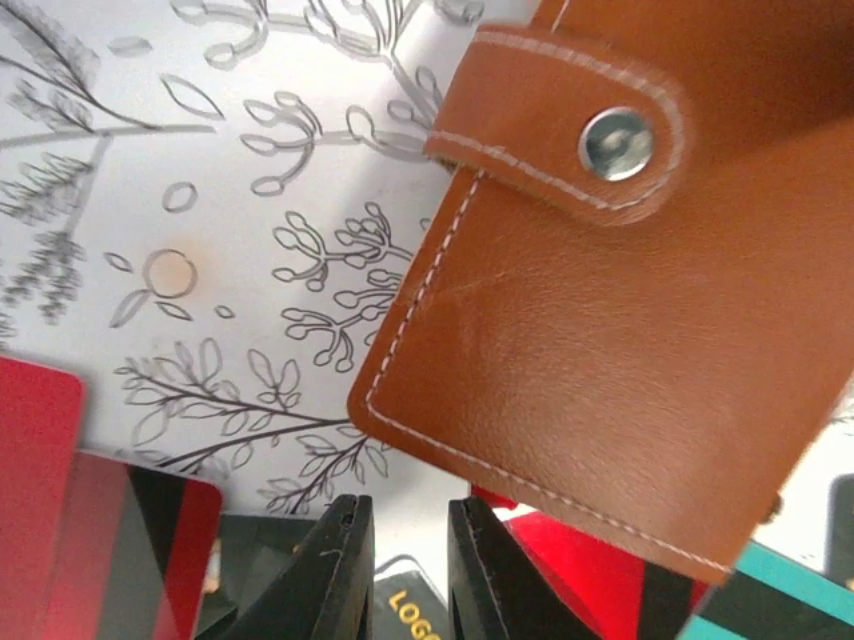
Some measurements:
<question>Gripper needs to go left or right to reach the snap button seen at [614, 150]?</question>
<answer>right</answer>
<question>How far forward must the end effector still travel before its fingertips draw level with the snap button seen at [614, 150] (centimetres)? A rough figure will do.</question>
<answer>1</answer>
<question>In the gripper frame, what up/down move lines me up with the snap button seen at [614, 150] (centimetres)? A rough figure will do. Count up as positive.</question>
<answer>6</answer>
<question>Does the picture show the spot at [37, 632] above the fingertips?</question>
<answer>no</answer>
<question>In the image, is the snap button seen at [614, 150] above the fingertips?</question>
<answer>yes</answer>
